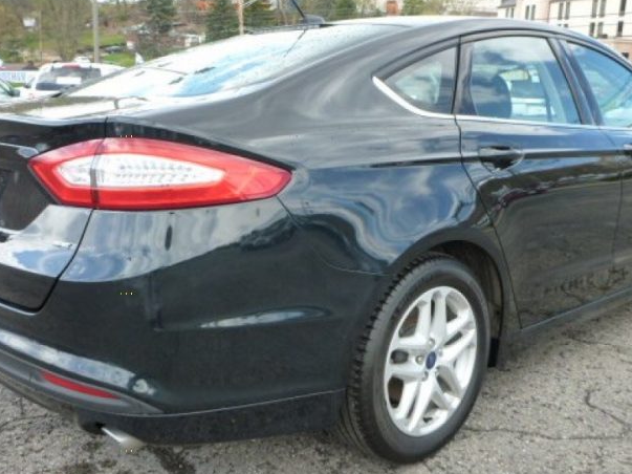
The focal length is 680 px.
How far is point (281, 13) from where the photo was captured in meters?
12.3

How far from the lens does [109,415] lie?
6.10 feet

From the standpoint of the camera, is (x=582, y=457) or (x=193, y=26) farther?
(x=193, y=26)

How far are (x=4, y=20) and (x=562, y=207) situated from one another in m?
61.3

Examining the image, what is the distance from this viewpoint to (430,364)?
2.40 m

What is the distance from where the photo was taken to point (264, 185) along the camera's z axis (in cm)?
190

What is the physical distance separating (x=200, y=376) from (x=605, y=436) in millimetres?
1660

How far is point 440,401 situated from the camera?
2.46 meters

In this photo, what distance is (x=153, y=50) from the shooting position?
177 ft

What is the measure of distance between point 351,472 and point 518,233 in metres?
1.10

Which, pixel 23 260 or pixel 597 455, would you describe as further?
pixel 597 455

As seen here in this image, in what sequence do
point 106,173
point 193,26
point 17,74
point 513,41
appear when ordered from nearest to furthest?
point 106,173, point 513,41, point 17,74, point 193,26

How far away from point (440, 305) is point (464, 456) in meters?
0.58

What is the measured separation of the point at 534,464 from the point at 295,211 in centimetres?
132

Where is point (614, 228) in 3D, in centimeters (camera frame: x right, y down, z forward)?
(143, -4, 323)

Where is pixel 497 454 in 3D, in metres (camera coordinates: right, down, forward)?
(0.67, 0.80, 2.49)

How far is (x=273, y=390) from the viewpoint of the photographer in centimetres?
200

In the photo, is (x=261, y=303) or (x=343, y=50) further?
(x=343, y=50)

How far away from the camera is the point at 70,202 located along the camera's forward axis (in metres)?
1.86

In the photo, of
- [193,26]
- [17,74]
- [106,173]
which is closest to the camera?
[106,173]

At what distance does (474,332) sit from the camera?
2.53 metres

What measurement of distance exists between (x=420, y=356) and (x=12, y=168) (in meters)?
1.44

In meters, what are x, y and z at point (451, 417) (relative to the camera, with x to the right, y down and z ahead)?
(0.50, 0.66, 2.49)
